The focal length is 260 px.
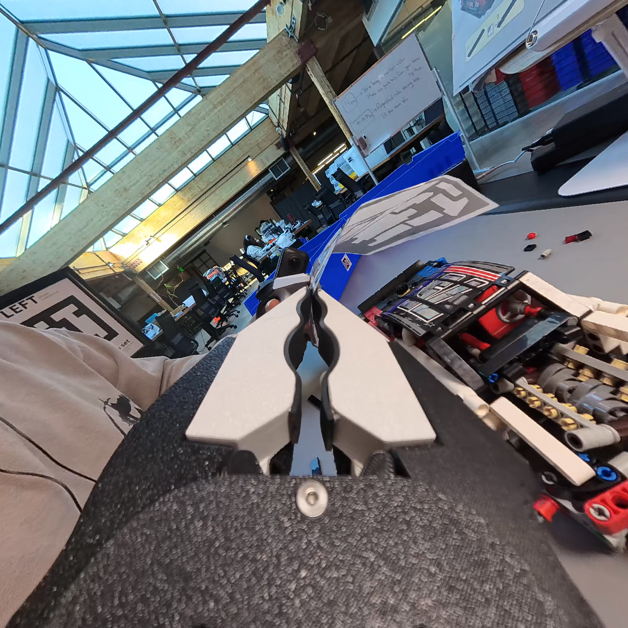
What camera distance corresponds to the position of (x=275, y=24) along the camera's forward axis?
14.788 feet

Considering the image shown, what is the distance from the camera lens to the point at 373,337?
9.6cm

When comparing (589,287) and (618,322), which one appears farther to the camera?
(589,287)

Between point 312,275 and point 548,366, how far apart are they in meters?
0.137

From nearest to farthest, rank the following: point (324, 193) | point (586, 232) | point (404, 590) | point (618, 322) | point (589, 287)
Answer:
point (404, 590) → point (618, 322) → point (589, 287) → point (586, 232) → point (324, 193)

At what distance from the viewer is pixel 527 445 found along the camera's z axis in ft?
0.483

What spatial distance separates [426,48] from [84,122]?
6083 mm

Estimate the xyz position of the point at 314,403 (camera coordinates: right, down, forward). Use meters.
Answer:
(0.001, 0.102, 0.303)

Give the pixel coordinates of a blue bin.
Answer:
(391,190)

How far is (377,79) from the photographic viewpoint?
253.2cm

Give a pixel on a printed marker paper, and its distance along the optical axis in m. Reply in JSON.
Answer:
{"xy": [418, 210], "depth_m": 0.147}

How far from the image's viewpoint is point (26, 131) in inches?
174.14

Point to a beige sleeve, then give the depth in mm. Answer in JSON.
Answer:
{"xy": [51, 391], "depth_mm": 284}

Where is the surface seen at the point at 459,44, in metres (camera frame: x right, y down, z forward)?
(0.200, -0.371, 0.364)

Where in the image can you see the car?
[493,326]

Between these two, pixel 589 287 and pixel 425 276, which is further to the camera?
pixel 425 276

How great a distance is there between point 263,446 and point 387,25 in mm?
6847

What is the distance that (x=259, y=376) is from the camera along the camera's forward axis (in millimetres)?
80

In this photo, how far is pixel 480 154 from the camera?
146.24 inches

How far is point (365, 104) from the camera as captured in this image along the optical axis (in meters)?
2.605

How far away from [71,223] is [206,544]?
6.412m
